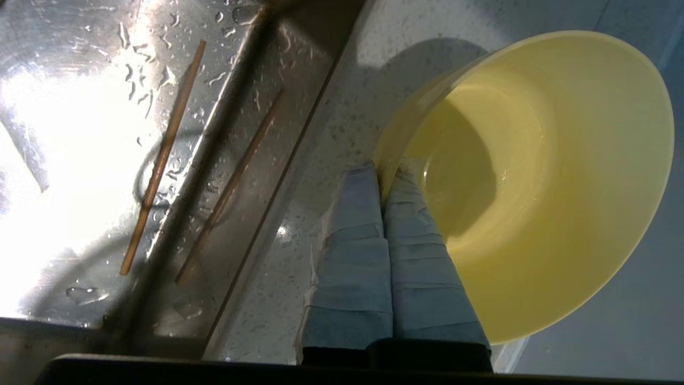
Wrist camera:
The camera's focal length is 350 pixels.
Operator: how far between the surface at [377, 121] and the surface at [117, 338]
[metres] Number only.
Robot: 0.357
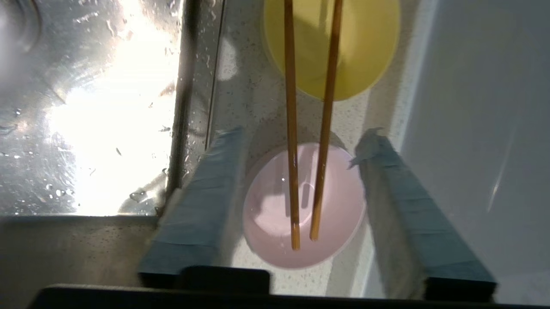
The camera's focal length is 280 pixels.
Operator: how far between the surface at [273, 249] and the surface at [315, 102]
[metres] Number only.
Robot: 0.157
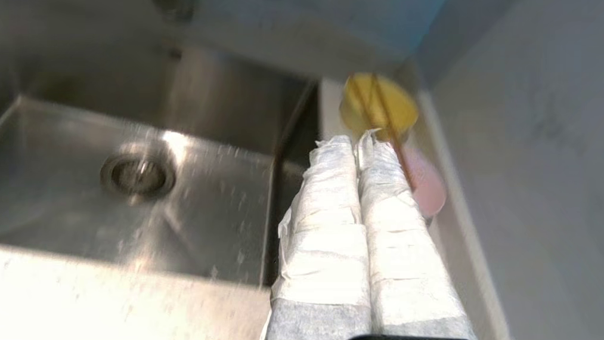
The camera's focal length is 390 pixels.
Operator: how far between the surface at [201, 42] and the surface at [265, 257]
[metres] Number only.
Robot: 0.363
